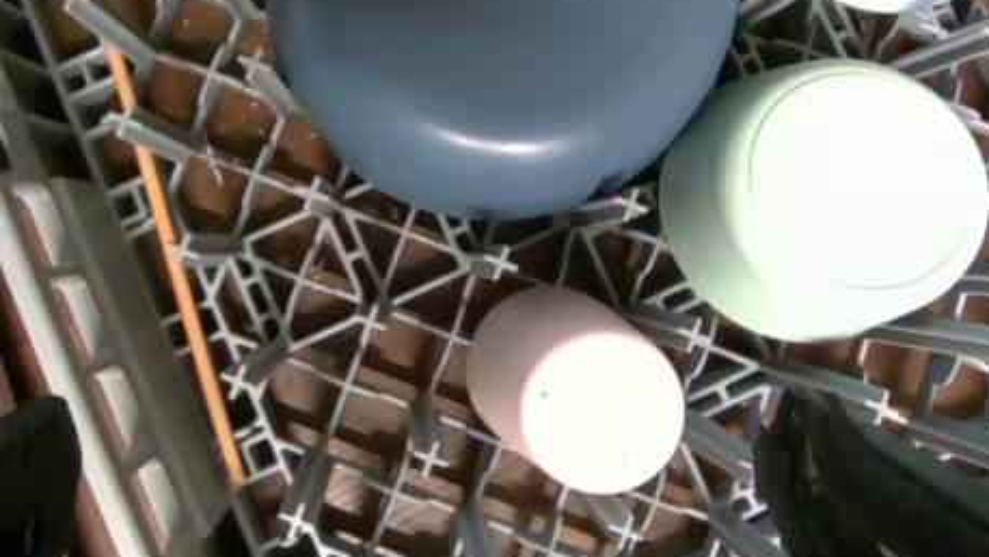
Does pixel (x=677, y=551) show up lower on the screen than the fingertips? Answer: Yep.
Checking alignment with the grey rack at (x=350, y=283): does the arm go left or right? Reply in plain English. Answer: Left, that's it.
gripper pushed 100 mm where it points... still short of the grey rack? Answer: Yep
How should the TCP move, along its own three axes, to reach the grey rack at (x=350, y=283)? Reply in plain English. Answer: Move 29 mm to the left, 105 mm down and 214 mm forward.
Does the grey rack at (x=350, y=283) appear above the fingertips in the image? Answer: Yep.
